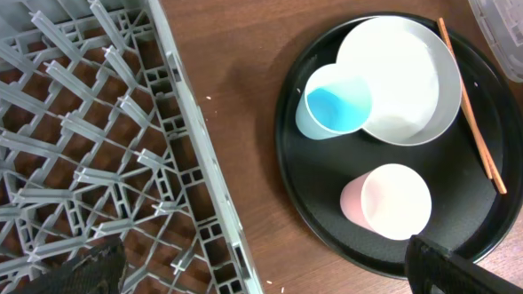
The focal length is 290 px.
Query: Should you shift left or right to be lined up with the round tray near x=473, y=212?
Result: right
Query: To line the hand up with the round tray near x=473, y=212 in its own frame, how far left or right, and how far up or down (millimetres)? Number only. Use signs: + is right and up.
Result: +285, -179
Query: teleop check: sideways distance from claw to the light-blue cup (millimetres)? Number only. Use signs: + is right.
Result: +83
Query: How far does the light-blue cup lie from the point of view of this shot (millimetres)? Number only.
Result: 355
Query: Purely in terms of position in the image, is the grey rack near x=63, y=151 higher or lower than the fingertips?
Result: higher
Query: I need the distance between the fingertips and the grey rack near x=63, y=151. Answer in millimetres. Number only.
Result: 336
